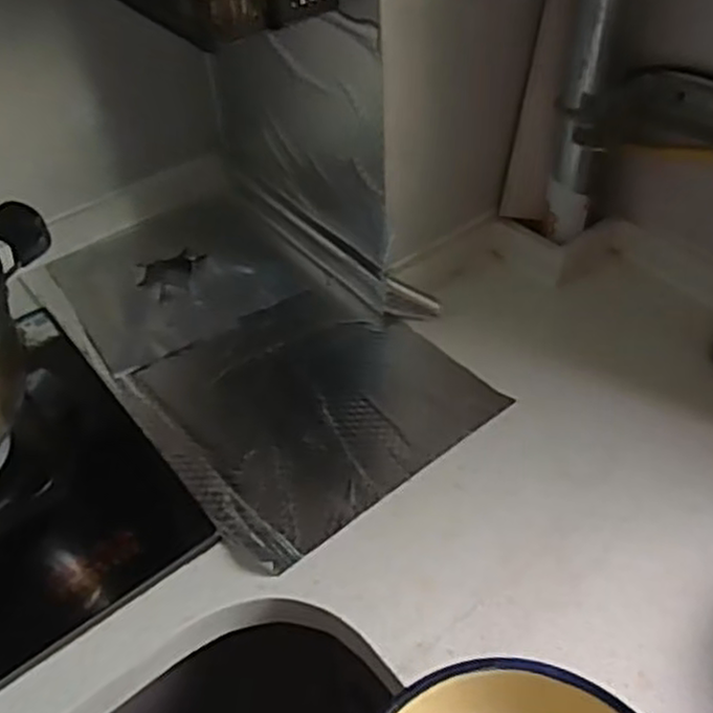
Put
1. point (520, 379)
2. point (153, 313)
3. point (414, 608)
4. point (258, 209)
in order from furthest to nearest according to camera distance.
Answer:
point (258, 209) → point (153, 313) → point (520, 379) → point (414, 608)

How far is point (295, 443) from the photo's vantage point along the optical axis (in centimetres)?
83.0

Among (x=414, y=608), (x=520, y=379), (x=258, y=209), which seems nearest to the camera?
(x=414, y=608)

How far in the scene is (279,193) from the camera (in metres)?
1.111

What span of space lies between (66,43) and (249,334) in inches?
18.67

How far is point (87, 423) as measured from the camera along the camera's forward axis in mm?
845

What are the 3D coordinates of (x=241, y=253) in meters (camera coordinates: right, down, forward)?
(-0.163, -0.145, 1.065)

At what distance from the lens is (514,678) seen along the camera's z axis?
17.83 inches

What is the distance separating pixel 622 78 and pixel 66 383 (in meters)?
0.751

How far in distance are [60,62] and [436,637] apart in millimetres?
876

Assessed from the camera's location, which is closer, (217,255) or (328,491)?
(328,491)

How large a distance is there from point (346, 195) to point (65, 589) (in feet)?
1.876

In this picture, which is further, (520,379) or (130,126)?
(130,126)

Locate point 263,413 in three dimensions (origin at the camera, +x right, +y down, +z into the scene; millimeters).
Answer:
(-107, 64, 871)

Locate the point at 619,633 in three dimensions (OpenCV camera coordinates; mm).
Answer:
(230, 242, 674)

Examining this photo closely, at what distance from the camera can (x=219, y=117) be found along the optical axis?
1.151 metres

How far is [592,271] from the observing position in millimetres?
1040

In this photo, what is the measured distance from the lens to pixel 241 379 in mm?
914

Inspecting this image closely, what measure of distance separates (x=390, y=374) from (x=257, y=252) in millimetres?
286

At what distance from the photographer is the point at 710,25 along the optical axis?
80.6 centimetres

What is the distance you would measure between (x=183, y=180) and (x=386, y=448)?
602mm

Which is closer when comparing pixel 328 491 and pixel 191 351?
pixel 328 491

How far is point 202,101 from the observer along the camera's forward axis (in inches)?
44.42
